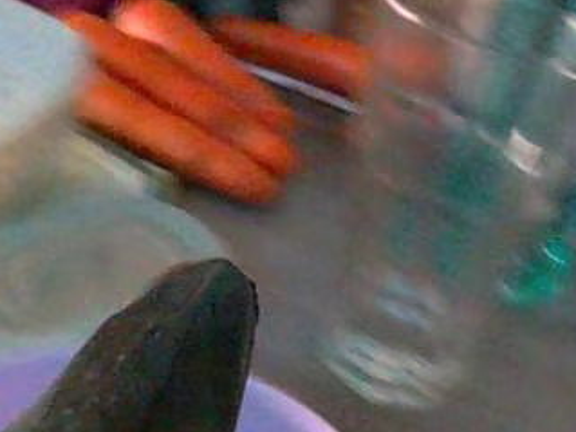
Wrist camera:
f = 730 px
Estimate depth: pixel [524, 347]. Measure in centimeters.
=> 29.4
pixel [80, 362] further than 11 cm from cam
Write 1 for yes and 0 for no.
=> 0
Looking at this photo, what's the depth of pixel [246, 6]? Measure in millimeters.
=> 510
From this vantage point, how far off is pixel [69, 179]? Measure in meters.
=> 0.303
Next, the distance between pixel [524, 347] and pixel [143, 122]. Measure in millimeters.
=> 203
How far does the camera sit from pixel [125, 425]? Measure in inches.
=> 2.5
